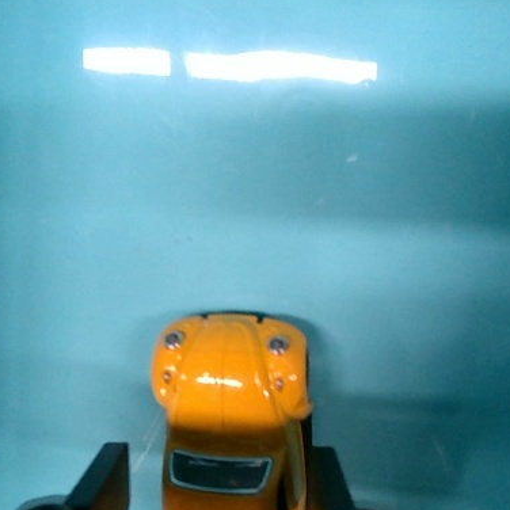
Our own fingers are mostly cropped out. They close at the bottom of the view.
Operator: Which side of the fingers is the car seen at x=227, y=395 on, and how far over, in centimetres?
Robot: 0.4 to the right
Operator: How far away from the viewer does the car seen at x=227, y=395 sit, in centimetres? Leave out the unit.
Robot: 14.5
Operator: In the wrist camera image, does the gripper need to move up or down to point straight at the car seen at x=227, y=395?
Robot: up
